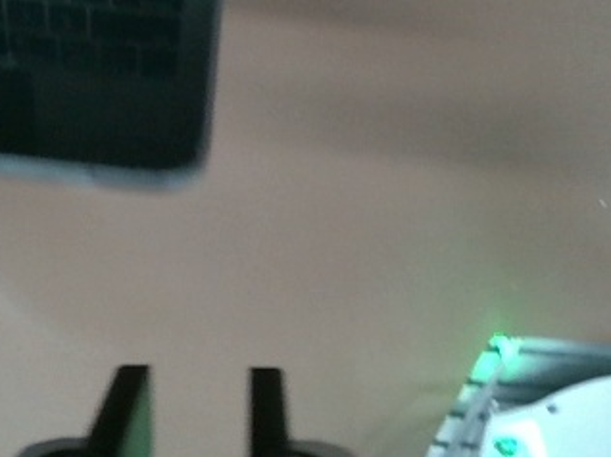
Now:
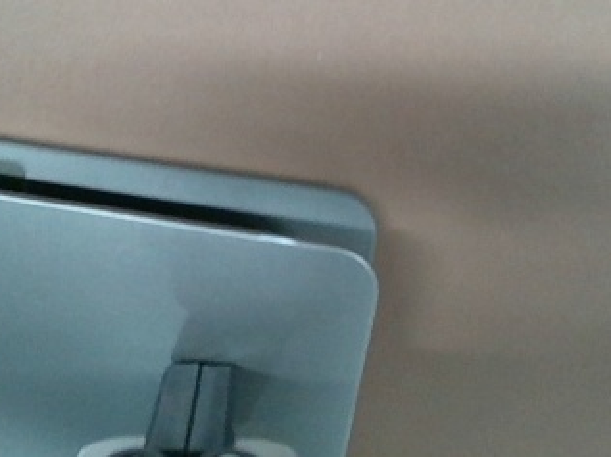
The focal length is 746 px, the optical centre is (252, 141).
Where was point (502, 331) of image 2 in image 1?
out of view
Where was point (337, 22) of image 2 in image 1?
out of view
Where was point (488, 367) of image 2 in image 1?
out of view
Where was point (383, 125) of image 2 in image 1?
out of view
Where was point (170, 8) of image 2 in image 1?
out of view
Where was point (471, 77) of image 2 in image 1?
out of view
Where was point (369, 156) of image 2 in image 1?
out of view
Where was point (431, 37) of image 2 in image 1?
out of view
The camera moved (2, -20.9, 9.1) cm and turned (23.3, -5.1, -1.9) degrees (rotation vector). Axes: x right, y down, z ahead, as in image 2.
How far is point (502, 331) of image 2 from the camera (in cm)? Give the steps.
Match in image 1: out of view, so can't triangulate
Estimated depth: about 18.3 cm
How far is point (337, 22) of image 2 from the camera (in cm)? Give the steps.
Match in image 1: out of view, so can't triangulate
Estimated depth: about 16.9 cm
